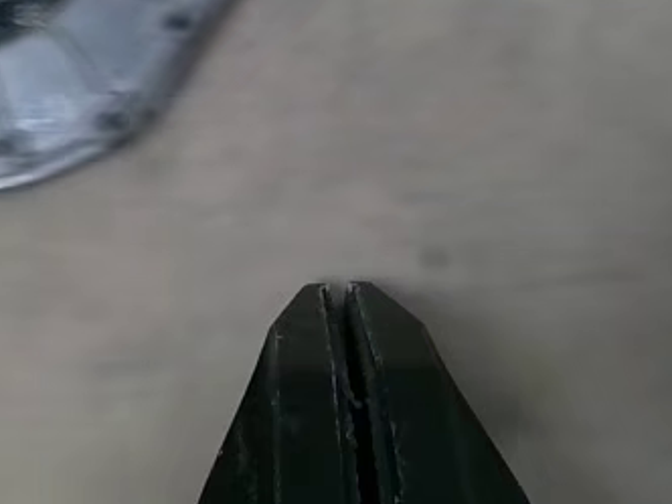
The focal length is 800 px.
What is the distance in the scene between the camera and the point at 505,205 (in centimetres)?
10.4

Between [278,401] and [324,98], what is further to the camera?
[324,98]

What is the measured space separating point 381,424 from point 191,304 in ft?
0.121

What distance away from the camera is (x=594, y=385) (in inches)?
4.04

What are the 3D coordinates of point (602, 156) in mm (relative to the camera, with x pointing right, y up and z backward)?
(33, 12, -103)

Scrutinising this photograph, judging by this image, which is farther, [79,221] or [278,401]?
[79,221]

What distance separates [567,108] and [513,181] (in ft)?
0.037

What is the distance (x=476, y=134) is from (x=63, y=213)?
0.176 ft

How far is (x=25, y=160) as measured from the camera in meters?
0.095

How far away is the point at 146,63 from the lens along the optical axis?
3.79 inches

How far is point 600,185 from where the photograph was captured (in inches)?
4.08

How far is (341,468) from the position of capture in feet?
0.232

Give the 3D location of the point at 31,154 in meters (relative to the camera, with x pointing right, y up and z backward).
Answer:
(-0.038, 0.012, -0.096)

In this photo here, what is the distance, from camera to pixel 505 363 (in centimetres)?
10.4

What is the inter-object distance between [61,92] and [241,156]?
24mm

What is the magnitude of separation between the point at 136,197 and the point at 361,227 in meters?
0.029

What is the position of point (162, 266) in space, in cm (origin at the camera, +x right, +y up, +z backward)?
(-2.2, -0.2, -10.2)

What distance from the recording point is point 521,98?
0.103 m

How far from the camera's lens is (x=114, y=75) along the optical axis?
0.096 m
